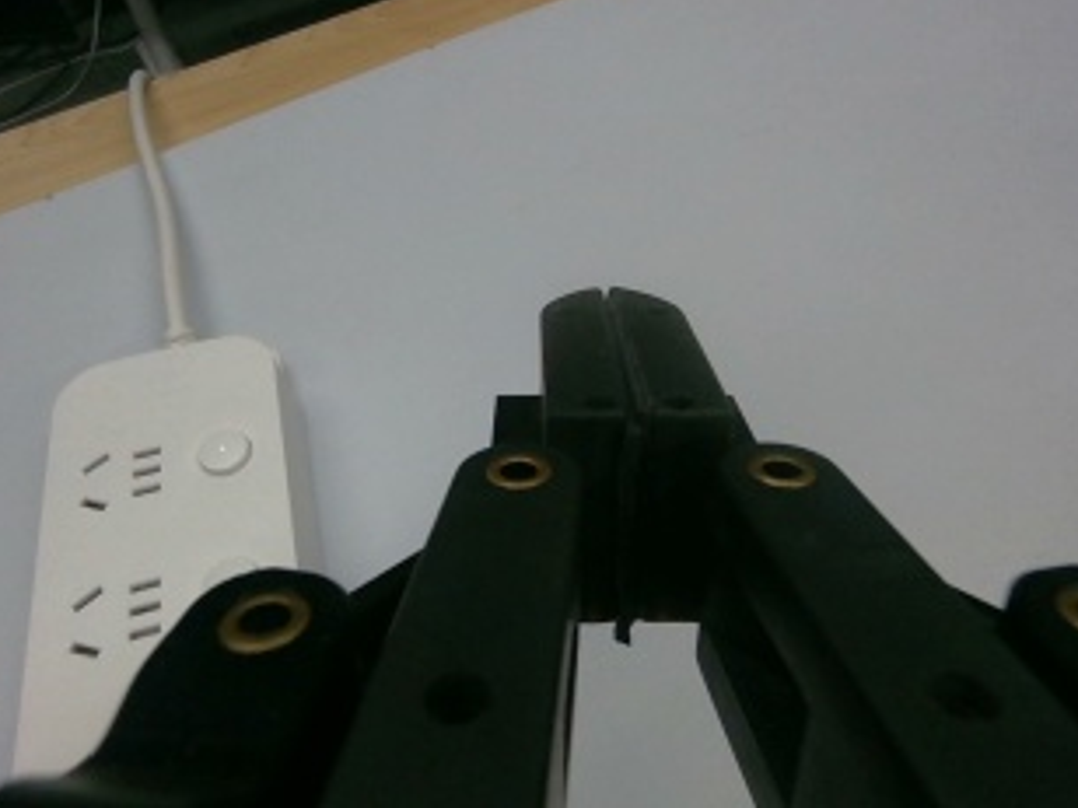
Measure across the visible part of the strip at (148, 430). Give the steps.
Physical size: about 7.4 cm
Edge pixels: (50, 419), (287, 446)
Apparent size = sqrt((287 - 50)^2 + (446 - 419)^2) = 239 px
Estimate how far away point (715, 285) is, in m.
0.305
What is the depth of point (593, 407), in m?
0.087
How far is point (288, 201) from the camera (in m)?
0.338
